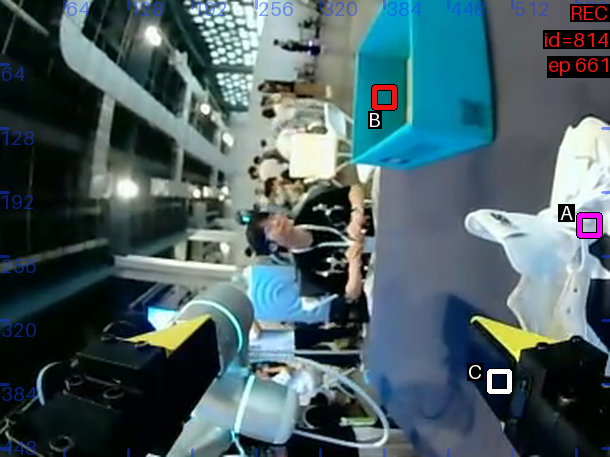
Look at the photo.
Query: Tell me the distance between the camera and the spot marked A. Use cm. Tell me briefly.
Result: Maybe 21.2 cm.
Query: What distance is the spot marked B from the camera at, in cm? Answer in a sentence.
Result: It's roughly 81.0 cm from the lens.
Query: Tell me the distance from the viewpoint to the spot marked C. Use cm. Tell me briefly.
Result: Close to 8.3 cm.
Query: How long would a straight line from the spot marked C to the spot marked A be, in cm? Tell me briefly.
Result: 21.8 cm
